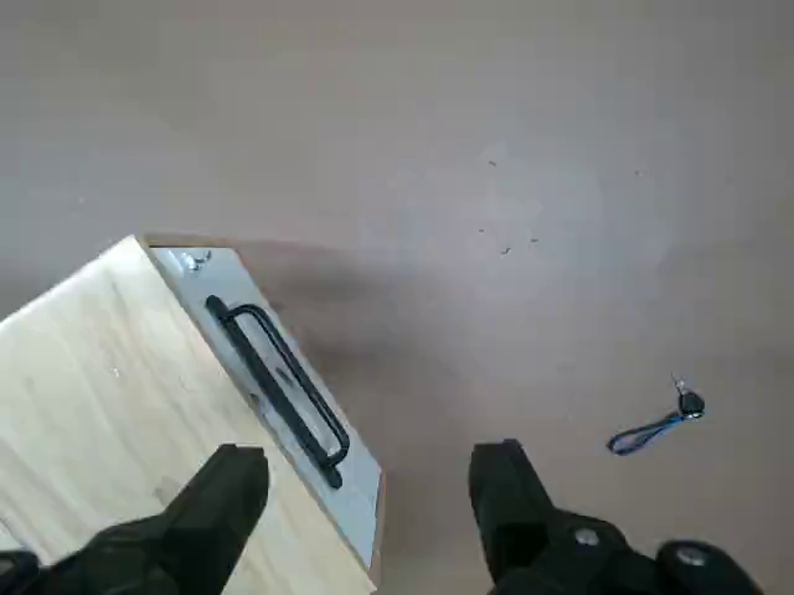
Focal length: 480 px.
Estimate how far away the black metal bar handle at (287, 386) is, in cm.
42.6
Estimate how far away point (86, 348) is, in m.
0.367
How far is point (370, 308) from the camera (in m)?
0.573
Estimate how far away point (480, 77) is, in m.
0.541
